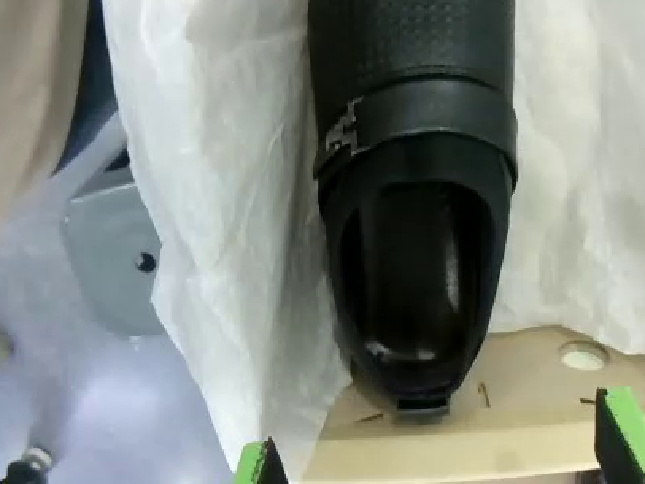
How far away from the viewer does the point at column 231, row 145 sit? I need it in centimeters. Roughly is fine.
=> 20 cm
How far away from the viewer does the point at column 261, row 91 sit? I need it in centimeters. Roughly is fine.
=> 21 cm
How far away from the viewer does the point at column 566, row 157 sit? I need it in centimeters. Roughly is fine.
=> 29 cm
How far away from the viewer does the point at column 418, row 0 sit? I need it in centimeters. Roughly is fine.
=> 20 cm
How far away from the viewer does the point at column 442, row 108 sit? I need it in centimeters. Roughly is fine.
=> 19 cm
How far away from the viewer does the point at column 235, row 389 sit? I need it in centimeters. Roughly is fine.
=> 22 cm
